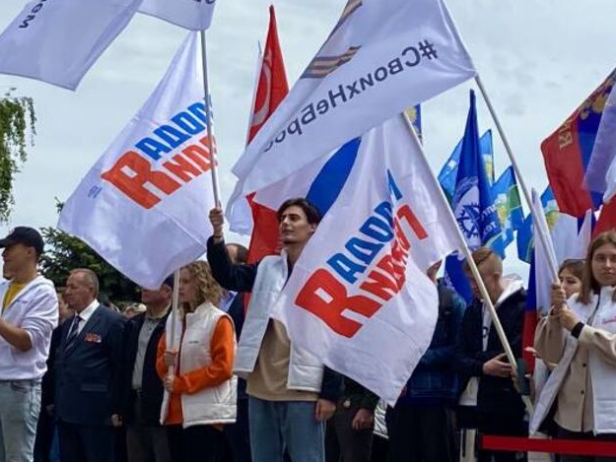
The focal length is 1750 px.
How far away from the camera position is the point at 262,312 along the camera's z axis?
1086 centimetres

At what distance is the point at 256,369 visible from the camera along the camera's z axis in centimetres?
1085

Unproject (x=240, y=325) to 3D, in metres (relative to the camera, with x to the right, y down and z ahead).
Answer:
(-0.54, 0.77, 14.23)

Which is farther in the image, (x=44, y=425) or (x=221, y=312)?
(x=44, y=425)

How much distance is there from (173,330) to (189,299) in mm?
440

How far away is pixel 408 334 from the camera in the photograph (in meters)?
10.2

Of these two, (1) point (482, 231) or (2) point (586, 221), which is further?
(1) point (482, 231)

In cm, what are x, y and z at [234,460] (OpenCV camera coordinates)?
(-61, 189, 1441)

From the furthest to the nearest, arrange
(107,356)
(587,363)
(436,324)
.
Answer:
(107,356), (436,324), (587,363)

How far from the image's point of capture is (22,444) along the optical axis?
1150 cm

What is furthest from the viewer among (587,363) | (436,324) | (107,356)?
(107,356)

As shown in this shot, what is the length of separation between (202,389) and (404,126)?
99.3 inches

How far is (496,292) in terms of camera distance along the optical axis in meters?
12.0

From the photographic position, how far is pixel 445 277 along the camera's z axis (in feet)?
46.2

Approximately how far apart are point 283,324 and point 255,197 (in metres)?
1.33

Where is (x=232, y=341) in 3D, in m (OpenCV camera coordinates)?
(-0.52, 0.76, 12.08)

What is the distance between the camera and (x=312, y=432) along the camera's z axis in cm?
1074

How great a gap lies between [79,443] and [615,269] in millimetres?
6579

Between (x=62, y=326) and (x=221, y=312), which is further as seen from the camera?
(x=62, y=326)

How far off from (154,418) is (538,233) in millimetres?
5001

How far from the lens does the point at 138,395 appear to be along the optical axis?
46.0ft

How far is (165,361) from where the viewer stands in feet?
39.8

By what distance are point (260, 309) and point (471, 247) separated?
390 cm
